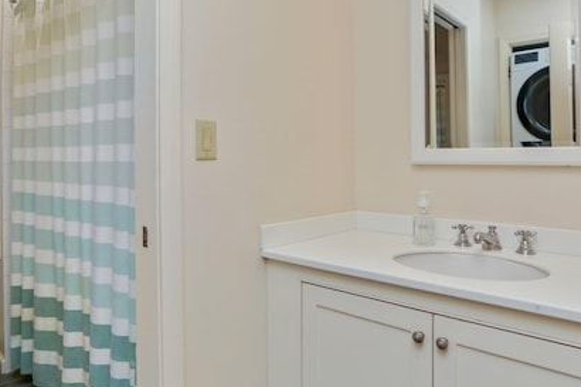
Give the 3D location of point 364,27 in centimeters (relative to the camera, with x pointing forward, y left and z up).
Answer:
(171, -29, 66)

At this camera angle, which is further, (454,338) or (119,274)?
(119,274)

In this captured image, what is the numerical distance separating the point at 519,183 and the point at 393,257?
48 centimetres

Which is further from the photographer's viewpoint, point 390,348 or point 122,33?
point 122,33

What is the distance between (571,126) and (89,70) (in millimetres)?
1619

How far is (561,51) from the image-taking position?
51.3 inches

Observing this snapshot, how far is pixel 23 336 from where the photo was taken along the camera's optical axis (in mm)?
2106

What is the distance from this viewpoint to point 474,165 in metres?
1.50

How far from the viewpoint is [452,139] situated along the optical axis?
1536 millimetres

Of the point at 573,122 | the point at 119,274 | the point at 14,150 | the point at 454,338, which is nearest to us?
the point at 454,338

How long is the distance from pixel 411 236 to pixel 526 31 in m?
0.77

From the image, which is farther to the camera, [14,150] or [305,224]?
[14,150]

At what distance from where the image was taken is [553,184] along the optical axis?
4.45 feet

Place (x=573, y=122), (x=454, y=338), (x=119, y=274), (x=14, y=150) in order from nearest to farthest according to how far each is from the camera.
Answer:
(x=454, y=338) < (x=573, y=122) < (x=119, y=274) < (x=14, y=150)

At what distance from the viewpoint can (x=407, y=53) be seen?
1.61m

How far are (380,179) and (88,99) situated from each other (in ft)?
3.73

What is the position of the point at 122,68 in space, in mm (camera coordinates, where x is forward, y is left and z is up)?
(1477, 567, 423)

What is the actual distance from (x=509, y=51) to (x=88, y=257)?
65.0 inches

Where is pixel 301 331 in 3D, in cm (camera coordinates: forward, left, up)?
(135, -3, -40)

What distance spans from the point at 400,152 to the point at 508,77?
0.44 m

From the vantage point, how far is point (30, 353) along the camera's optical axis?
211cm

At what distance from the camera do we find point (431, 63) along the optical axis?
1547mm

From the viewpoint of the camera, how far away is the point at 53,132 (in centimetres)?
184
